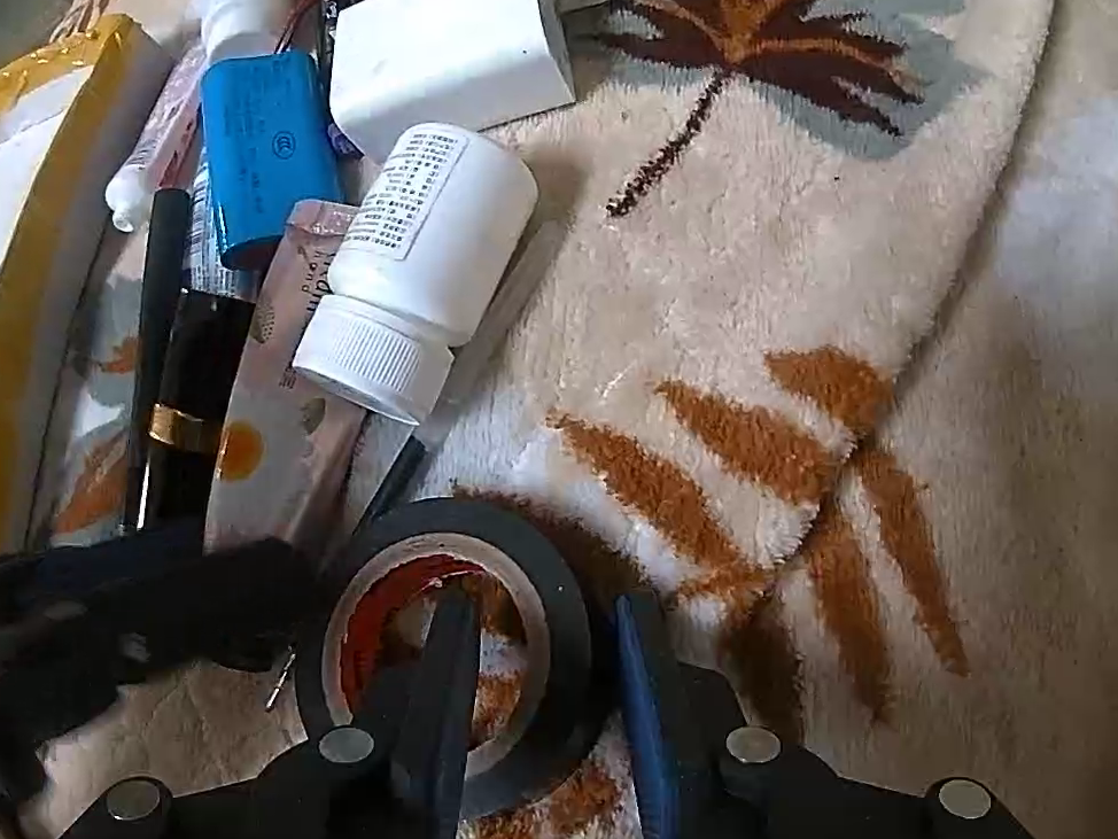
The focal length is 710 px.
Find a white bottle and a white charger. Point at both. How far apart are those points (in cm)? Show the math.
White bottle: at (437, 226), depth ≈ 13.2 cm
White charger: at (464, 45), depth ≈ 14.3 cm
Difference in the image plane ≈ 4.9 cm
Depth difference = 14.3 − 13.2 = 1.1 cm
Total distance = √(difference in the image plane² + depth difference²) = √(4.9² + 1.1²) = 5.0 cm
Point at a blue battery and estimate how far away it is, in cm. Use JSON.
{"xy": [265, 113], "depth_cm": 16.8}
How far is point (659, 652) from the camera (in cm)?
10.0
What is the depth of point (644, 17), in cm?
15.6
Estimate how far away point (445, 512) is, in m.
0.134
